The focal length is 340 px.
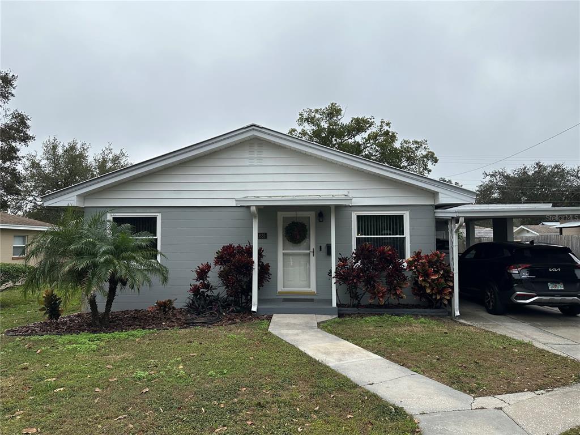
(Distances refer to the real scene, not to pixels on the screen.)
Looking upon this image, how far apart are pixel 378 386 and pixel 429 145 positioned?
29071 mm

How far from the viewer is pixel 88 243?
20.8 ft

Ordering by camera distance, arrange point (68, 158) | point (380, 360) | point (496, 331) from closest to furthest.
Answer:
point (380, 360), point (496, 331), point (68, 158)

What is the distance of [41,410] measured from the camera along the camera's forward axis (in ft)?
10.8

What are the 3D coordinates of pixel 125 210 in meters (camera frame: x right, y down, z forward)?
(-4.09, -0.18, 8.55)

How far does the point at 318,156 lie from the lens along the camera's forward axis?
8.38m

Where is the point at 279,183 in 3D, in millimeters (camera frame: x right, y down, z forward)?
(-260, -851, 8547)

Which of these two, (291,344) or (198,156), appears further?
(198,156)

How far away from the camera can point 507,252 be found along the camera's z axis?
7.60 m

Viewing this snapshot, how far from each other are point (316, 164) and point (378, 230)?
2.21m

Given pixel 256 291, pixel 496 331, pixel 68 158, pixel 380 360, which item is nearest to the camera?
pixel 380 360

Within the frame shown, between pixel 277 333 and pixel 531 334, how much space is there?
178 inches

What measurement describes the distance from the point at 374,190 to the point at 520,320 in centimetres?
415

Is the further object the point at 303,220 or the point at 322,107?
the point at 322,107

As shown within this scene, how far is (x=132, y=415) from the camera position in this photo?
10.3 feet

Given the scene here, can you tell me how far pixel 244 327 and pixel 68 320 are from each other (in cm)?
397

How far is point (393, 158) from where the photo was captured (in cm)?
2598

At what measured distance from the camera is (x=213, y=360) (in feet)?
15.1

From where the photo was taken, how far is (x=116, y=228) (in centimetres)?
705

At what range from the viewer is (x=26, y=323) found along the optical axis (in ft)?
24.8

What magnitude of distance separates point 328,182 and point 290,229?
1486 millimetres

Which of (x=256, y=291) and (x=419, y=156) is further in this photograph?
(x=419, y=156)

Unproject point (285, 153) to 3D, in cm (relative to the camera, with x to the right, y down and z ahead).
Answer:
(-11, -160, 858)
